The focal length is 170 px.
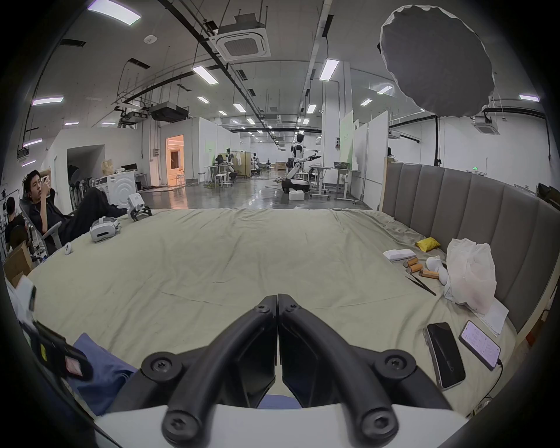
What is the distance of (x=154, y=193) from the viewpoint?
494.5 centimetres

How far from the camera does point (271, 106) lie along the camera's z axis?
628.7 centimetres

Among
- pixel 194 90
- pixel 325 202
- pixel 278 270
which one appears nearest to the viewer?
pixel 278 270

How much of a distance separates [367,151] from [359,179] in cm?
72.1

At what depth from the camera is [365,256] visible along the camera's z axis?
0.510m

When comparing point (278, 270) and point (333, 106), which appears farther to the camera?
point (333, 106)

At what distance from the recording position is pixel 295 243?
0.613 meters

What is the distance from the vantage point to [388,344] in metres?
0.213

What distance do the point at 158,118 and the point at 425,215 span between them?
8371 mm

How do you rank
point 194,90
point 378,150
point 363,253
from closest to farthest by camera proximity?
point 363,253 → point 378,150 → point 194,90

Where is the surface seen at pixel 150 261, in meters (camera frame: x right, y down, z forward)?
(-0.438, 0.124, 0.438)

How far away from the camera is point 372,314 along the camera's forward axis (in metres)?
0.289

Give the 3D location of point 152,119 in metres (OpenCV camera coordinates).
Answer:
(-5.686, -4.696, 4.939)

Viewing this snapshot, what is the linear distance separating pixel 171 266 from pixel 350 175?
14.034 feet

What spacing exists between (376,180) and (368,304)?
9.283ft

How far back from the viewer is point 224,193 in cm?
437.1

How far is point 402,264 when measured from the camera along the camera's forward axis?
17.76 inches

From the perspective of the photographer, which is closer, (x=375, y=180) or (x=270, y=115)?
(x=375, y=180)

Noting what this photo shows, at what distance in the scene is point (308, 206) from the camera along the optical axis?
3.143 metres

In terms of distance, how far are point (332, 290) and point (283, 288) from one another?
12.2 centimetres

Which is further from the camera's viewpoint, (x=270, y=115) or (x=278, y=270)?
(x=270, y=115)

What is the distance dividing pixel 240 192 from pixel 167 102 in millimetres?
4920

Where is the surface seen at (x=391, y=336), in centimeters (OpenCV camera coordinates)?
(22.0, 22.0, 22.9)
